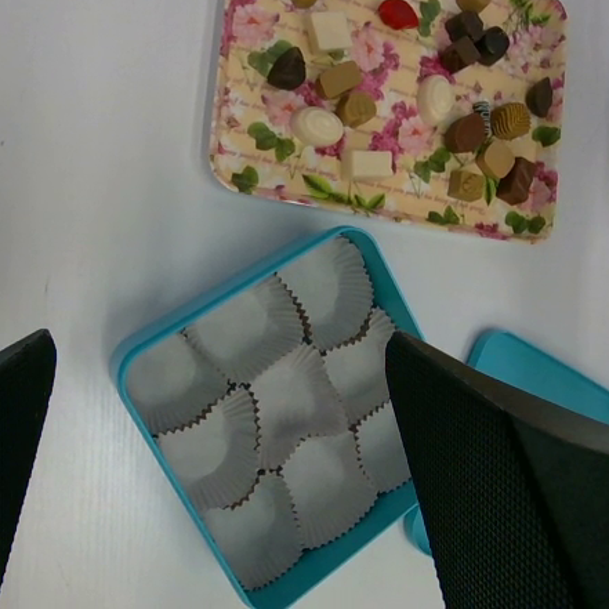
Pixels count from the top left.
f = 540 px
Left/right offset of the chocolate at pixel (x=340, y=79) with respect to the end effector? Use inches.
3.2 inches to the right, roughly.
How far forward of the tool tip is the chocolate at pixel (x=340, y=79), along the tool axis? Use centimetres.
26.8 centimetres or so.
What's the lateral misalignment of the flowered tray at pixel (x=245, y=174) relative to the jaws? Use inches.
Best guess: 0.6 inches to the right.
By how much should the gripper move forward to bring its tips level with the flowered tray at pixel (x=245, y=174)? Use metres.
Approximately 0.215 metres.
